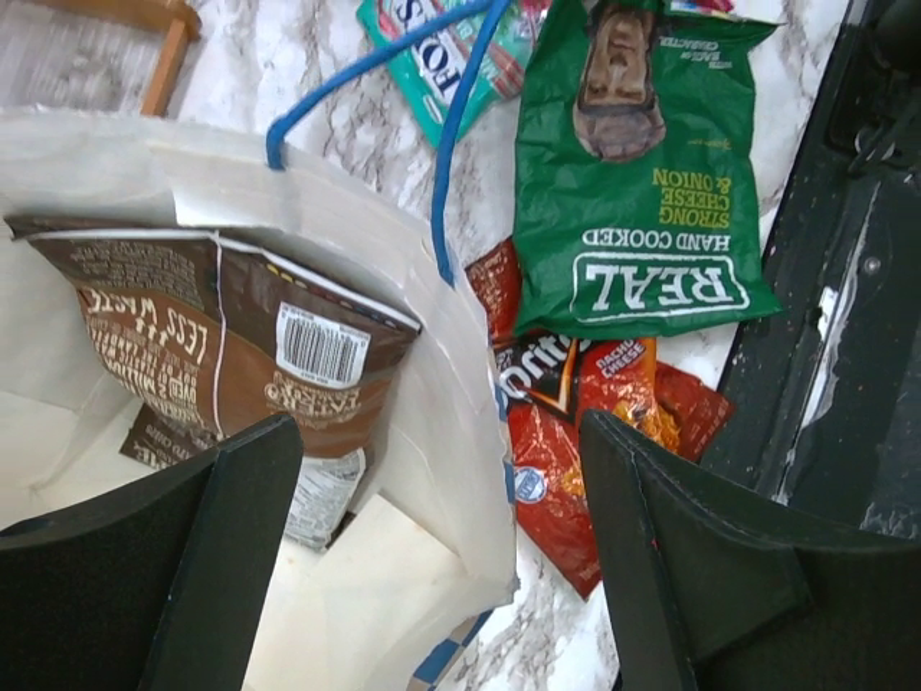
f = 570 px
The forward distance from the fingertips along the gripper's pointing direction to the green packet at pixel (635, 236) is 23.2cm.
Along the gripper's pointing direction, the brown packet at pixel (222, 331) lies ahead of the fingertips by 9.1cm.
Of the wooden rack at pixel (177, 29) and the paper bag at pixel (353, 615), the manipulator's fingertips sit nearer to the paper bag.
